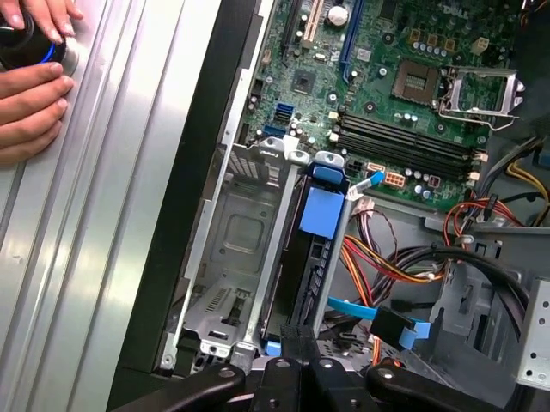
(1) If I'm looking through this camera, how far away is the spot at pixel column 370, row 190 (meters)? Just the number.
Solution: 0.350
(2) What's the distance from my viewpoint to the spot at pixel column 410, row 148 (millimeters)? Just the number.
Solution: 343
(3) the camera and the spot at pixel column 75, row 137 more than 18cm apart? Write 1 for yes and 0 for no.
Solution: 1
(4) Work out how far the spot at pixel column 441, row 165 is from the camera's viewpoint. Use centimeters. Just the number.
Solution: 34.1
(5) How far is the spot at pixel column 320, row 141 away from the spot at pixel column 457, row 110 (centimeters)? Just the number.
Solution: 14.0
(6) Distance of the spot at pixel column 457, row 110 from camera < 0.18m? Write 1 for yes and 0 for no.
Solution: 0
